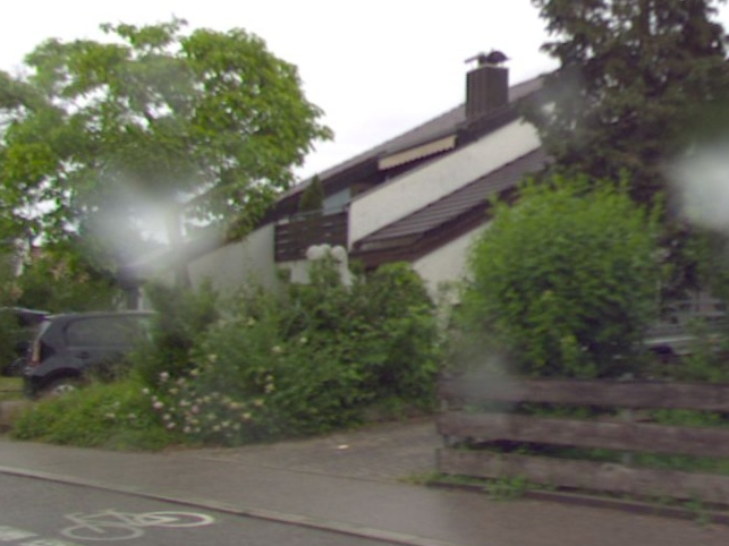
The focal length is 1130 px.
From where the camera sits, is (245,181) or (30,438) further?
(245,181)

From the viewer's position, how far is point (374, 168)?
29.0 metres

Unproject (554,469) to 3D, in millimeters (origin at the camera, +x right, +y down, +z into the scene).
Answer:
(1402, 1417, 8255)

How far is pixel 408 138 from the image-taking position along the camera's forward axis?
29571 millimetres

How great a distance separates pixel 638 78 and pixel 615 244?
6621 millimetres

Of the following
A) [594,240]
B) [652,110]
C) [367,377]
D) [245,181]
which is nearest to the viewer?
[594,240]

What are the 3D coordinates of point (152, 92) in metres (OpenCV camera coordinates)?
(-4.41, -3.78, 26.04)

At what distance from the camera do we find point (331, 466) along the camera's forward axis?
10.7 meters

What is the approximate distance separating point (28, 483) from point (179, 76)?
1265 cm

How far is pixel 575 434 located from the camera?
8.11 metres

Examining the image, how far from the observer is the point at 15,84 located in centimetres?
2354

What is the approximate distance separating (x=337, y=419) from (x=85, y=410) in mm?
2880

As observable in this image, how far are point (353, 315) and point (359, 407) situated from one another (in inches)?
41.9

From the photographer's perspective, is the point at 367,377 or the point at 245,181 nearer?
the point at 367,377

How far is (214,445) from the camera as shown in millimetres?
12689

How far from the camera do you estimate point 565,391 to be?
822 cm

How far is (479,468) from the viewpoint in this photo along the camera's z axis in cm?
888

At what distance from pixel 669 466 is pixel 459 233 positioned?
13116 millimetres

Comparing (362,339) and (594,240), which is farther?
(362,339)

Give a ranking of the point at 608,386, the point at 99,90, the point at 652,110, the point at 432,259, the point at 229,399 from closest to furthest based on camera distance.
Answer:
the point at 608,386
the point at 229,399
the point at 652,110
the point at 432,259
the point at 99,90

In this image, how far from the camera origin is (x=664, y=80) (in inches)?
609

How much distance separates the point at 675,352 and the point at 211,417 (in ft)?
17.2

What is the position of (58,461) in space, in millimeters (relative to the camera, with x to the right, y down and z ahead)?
(-3027, 1874, 12331)
